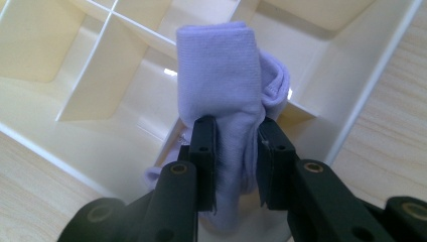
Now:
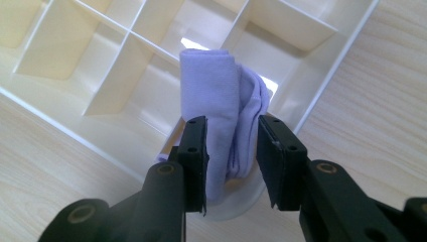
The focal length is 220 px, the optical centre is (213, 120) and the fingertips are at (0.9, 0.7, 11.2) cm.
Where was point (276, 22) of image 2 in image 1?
out of view
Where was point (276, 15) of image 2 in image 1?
out of view
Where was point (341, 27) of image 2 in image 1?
out of view
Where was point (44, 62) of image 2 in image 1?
[16, 59]
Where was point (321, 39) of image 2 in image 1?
[356, 12]
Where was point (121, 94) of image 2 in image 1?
[110, 95]
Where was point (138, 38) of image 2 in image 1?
[125, 22]
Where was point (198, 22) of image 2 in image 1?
[201, 6]
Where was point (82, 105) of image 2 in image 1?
[58, 108]
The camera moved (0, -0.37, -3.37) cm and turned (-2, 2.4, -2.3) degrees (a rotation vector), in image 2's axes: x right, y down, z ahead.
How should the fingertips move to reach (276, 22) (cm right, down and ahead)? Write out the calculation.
Same point in image 1: out of view, so can't triangulate
Estimated depth ~ 16.1 cm
Right of the camera = (x - centre x) * depth / focal length = (276 - 213) * 16.1 / 220 = 4.6 cm
Down from the camera = (y - centre y) * depth / focal length = (22 - 120) * 16.1 / 220 = -7.2 cm
Offset = (right, down, depth) - fingertips = (4.6, -7.2, 16.1) - (0.9, 0.7, 11.2) = (3.7, -7.9, 4.9) cm
Between the fingers? no
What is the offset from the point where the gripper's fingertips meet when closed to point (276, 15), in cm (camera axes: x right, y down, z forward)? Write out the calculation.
Same point in image 1: out of view, so can't triangulate
Estimated depth ~ 15.2 cm
Right of the camera = (x - centre x) * depth / focal length = (276 - 213) * 15.2 / 220 = 4.4 cm
Down from the camera = (y - centre y) * depth / focal length = (15 - 120) * 15.2 / 220 = -7.3 cm
Offset = (right, down, depth) - fingertips = (4.4, -7.3, 15.2) - (0.9, 0.7, 11.2) = (3.5, -8.0, 4.0) cm
Between the fingers? no
